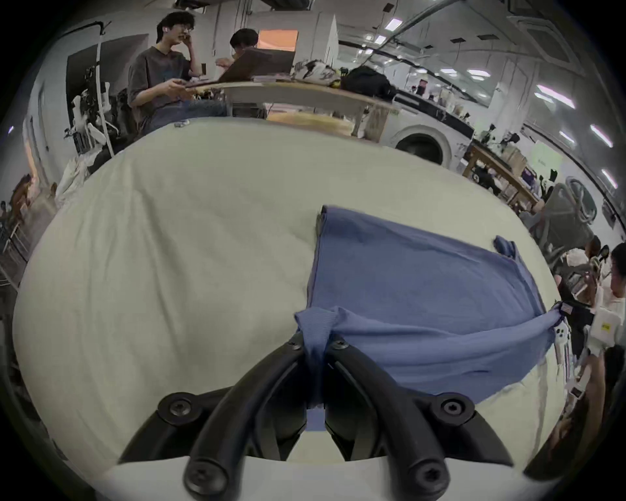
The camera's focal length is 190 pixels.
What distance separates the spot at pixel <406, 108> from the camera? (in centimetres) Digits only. 72.2
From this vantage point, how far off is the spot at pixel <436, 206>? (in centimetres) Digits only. 37.4
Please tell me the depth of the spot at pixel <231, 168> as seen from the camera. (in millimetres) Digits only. 320
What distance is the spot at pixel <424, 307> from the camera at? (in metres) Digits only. 0.196
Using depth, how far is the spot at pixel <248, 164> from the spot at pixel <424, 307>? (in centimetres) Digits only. 39.0
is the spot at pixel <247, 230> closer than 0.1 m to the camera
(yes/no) no
